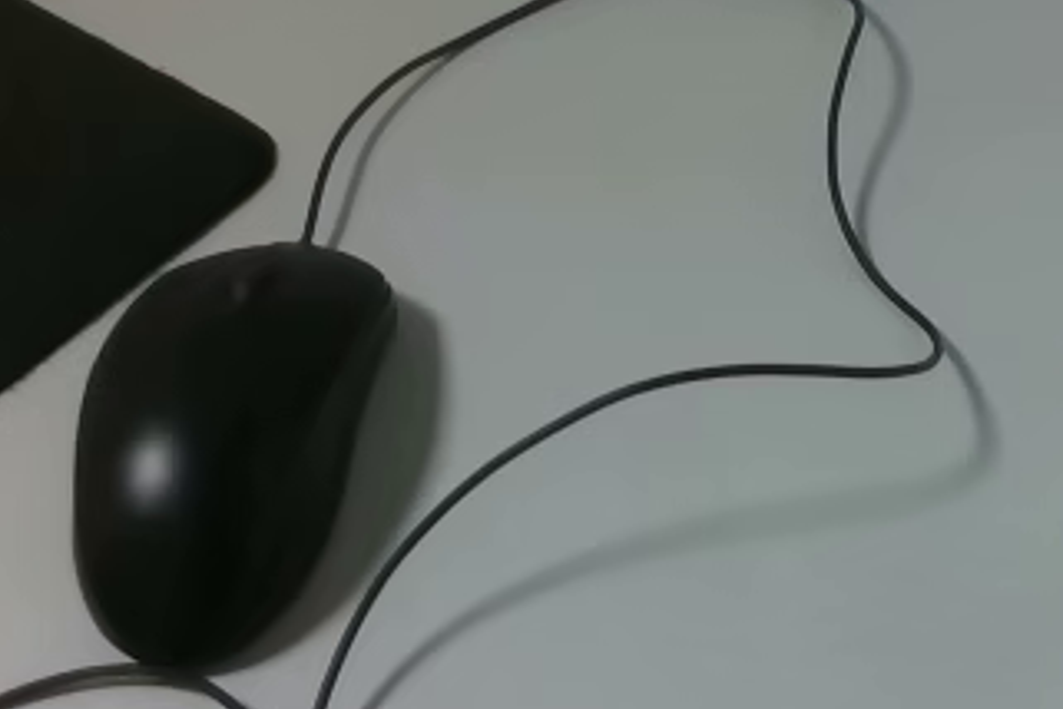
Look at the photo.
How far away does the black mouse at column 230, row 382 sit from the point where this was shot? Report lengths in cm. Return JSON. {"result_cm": 44.9}
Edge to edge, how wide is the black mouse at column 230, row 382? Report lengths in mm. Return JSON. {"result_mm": 58}
